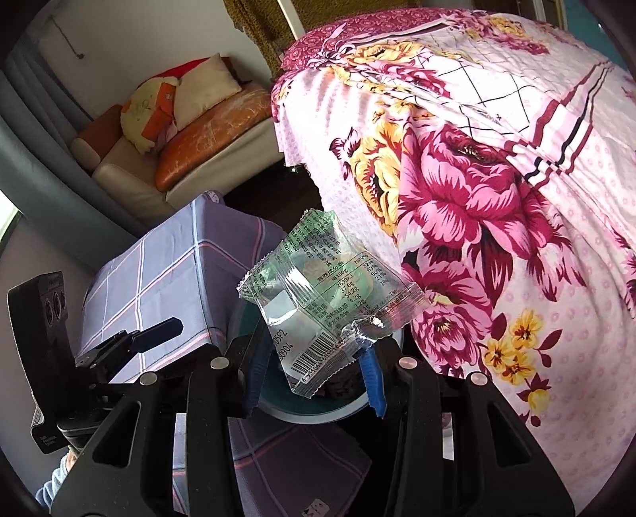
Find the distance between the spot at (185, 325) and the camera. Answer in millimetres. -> About 290 millimetres
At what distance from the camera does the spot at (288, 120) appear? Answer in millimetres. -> About 426 millimetres
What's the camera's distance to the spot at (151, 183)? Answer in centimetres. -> About 88.6 centimetres
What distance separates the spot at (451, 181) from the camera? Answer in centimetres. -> About 16.6 centimetres
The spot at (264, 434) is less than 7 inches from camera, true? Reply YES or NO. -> NO
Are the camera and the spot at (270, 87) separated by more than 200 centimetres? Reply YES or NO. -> NO
